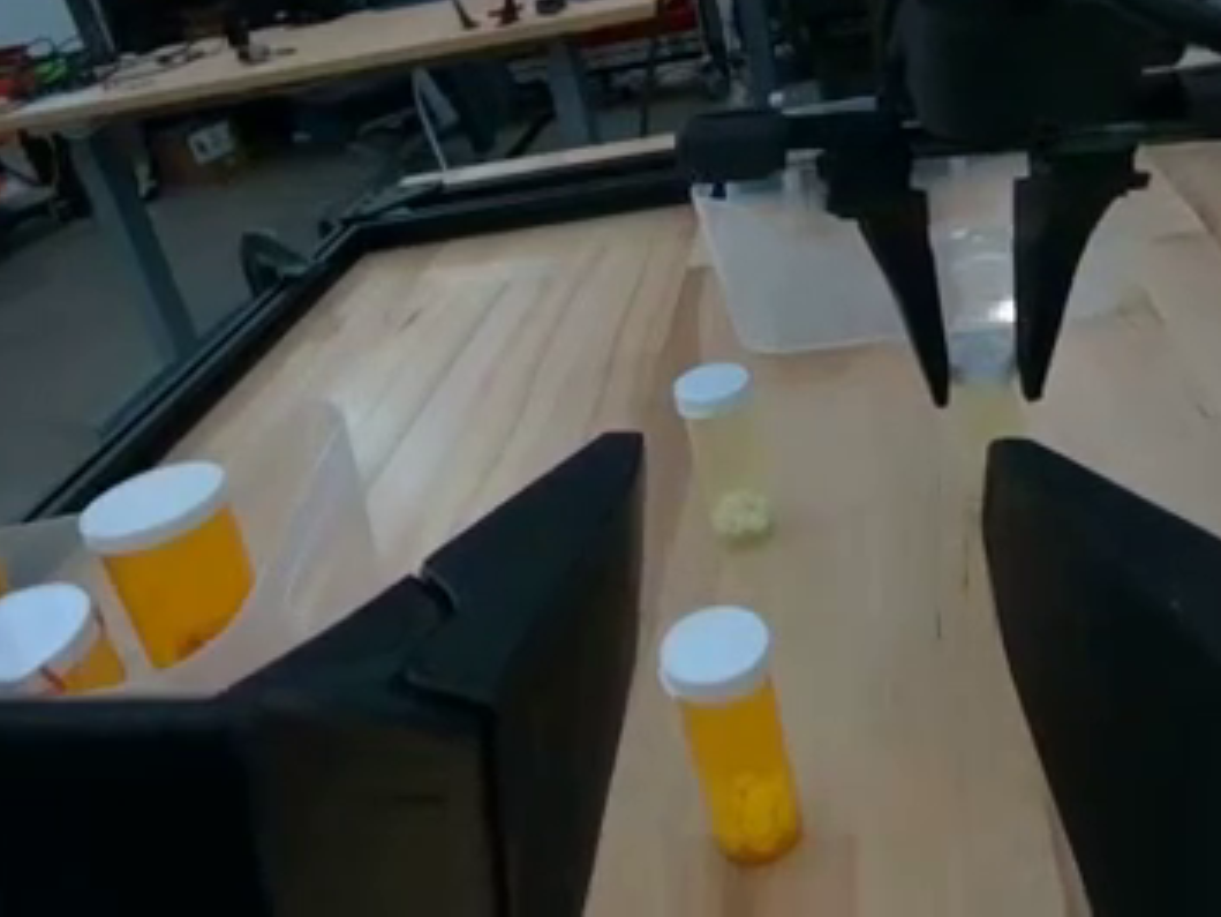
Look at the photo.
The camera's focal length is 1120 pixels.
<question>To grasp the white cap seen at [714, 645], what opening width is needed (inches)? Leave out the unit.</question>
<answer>1.0</answer>
